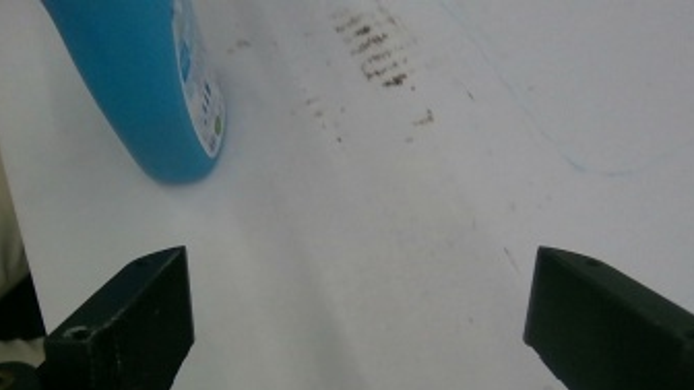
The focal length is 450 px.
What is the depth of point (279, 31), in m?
0.295
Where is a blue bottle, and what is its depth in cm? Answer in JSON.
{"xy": [133, 44], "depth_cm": 16.7}
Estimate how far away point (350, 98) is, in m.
0.277
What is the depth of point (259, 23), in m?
0.298
